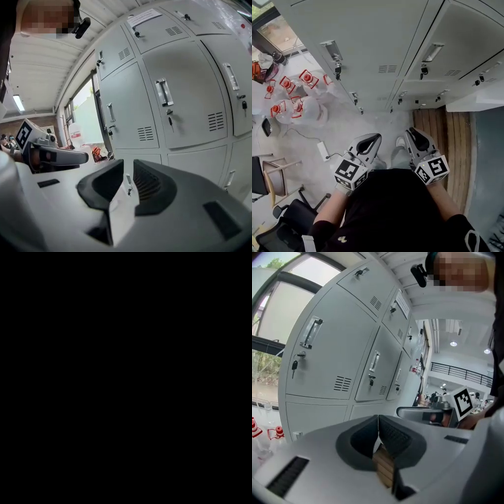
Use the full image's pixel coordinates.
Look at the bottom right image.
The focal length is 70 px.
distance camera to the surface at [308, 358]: 19 centimetres.
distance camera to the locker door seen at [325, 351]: 22 centimetres.
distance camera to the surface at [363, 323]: 30 centimetres.
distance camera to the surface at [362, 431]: 7 centimetres.
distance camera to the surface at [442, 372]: 484 centimetres.
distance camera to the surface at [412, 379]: 84 centimetres.
